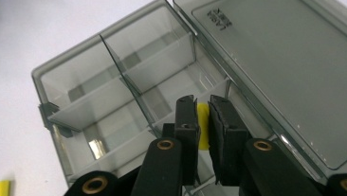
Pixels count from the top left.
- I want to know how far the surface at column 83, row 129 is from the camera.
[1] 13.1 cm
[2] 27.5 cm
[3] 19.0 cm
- 3
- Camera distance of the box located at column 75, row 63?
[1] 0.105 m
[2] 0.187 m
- 2
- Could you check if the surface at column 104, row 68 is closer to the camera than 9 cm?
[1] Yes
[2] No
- 2
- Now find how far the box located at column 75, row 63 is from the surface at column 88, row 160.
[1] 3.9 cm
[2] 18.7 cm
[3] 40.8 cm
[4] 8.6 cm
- 4
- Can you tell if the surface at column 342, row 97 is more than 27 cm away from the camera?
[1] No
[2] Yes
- 1
